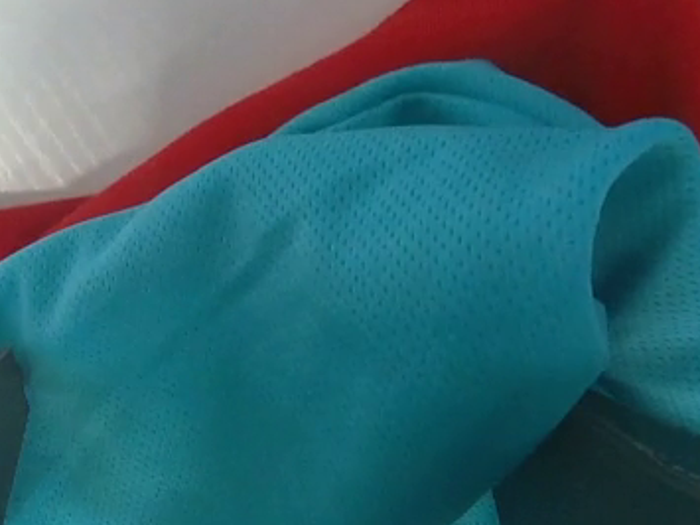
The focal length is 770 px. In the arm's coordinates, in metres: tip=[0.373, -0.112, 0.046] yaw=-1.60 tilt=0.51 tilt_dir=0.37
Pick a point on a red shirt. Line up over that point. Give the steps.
Red shirt: at (549, 6)
Spot straight below the gripper: (247, 361)
Gap right in the image ~ 0.047 m
Gap up in the image ~ 0.065 m
Image right, in the arm's axes = (cos(yaw), sin(yaw)) = (cos(-1.60), sin(-1.60)) = (-0.029, -1.000)
Image up, in the arm's axes = (-sin(yaw), cos(yaw)) = (1.000, -0.029)
Move = gap right * image right + gap up * image up = 0.047 * (-0.029, -1.000) + 0.065 * (1.000, -0.029) = (0.064, -0.049) m
Goal = tip + move = (0.373, -0.112) + (0.064, -0.049) = (0.437, -0.161) m
Distance to move = sqrt(0.064**2 + (-0.049)**2) = 0.081 m
Already lined up (within 0.02 m)? 0.081 >= 0.02, so no
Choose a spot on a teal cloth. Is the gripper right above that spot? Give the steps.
Teal cloth: at (351, 381)
Spot straight below the gripper: (247, 361)
Gap right in the image ~ 0.022 m
Gap up in the image ~ 0.016 m (as if seen from straight overhead; perspective puts the point's pixel below the landing spot)
Image right, in the arm's axes = (cos(yaw), sin(yaw)) = (cos(-1.60), sin(-1.60)) = (-0.029, -1.000)
Image up, in the arm's axes = (-sin(yaw), cos(yaw)) = (1.000, -0.029)
Move = gap right * image right + gap up * image up = 0.022 * (-0.029, -1.000) + 0.016 * (1.000, -0.029) = (0.015, -0.022) m
Goal = tip + move = (0.373, -0.112) + (0.015, -0.022) = (0.388, -0.134) m
Distance to move = sqrt(0.015**2 + (-0.022)**2) = 0.027 m
Lined up (within 0.02 m)? 0.027 >= 0.02, so no
